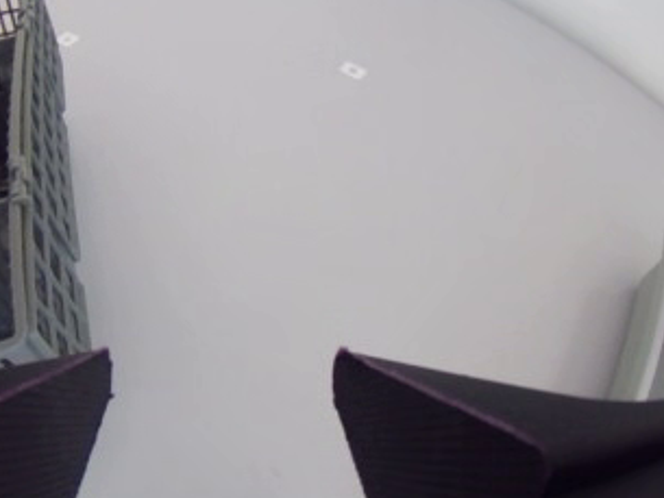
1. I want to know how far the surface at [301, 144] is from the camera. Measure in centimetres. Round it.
32
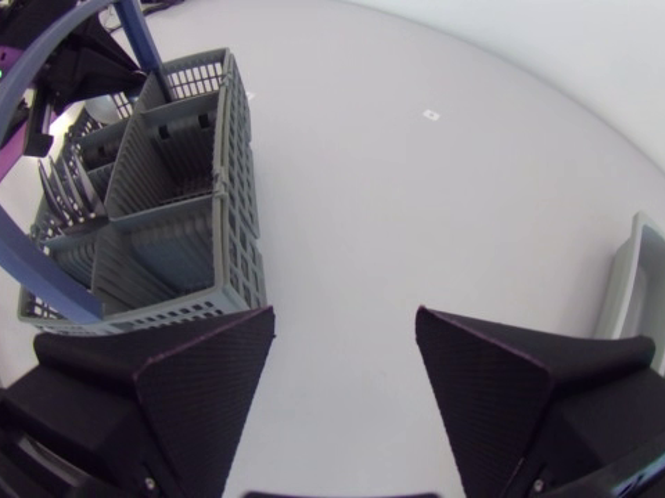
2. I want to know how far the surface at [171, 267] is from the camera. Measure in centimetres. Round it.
19
